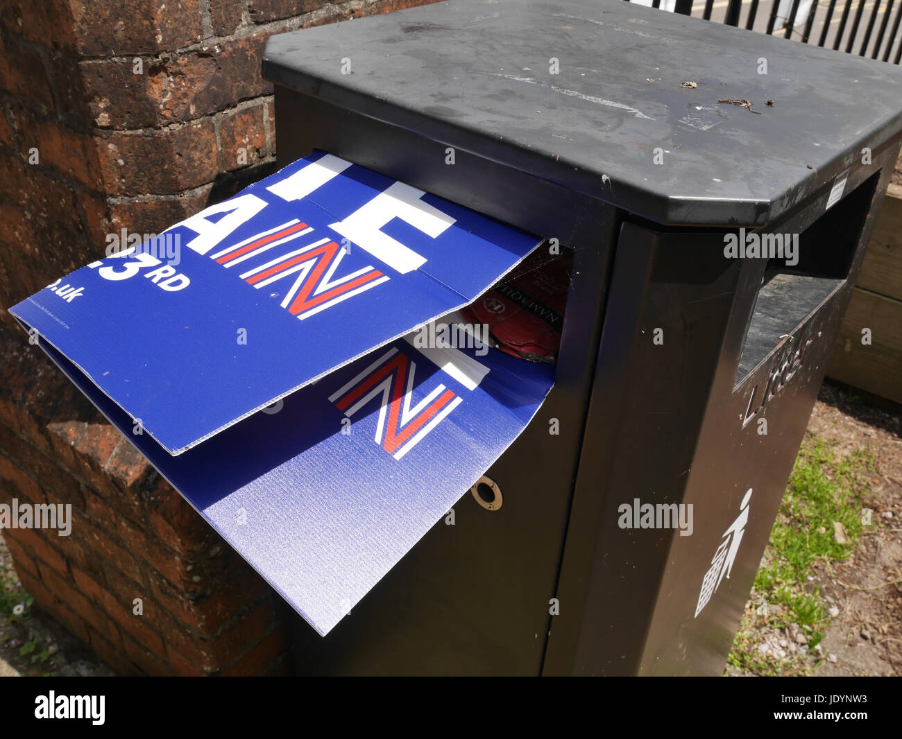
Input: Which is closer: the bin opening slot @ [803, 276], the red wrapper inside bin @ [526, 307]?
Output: The red wrapper inside bin
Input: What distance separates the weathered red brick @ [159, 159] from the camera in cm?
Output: 112.6 cm
